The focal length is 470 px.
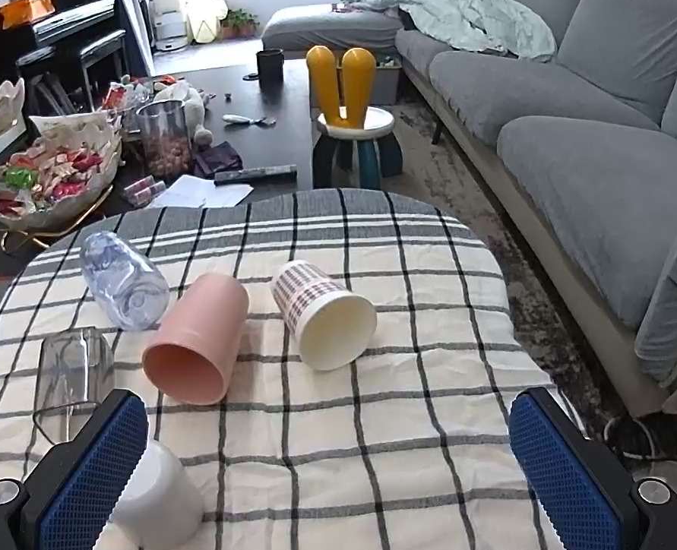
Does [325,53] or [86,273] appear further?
[325,53]

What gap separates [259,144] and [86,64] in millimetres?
2016

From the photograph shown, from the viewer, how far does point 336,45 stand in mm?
2302

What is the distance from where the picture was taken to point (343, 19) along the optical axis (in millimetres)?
2270

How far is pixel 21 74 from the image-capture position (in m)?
1.874

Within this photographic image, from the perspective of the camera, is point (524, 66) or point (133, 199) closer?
point (133, 199)

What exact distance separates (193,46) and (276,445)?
4600mm

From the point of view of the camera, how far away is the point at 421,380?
38.8 cm

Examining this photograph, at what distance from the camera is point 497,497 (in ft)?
0.977

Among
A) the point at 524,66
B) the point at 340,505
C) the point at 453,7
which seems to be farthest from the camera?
the point at 453,7

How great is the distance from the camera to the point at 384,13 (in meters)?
2.336

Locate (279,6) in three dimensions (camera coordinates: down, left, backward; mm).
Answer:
(-2701, 578, -4142)

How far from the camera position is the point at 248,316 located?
1.488 ft

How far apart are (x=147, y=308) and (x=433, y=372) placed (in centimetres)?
27.3

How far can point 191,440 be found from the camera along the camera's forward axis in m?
0.344

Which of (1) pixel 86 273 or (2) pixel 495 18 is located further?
(2) pixel 495 18

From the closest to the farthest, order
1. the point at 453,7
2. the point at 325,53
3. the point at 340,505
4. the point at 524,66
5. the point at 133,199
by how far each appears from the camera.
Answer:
the point at 340,505 < the point at 133,199 < the point at 325,53 < the point at 524,66 < the point at 453,7

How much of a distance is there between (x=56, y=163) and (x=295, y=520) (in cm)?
77.9

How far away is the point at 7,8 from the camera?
5.468 ft

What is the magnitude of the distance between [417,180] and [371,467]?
1445 millimetres

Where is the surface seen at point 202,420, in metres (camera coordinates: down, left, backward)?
(0.120, 0.111, -0.361)

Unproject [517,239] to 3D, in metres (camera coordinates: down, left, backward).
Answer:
(-0.106, -0.548, -1.358)

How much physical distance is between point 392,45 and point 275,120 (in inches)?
58.47
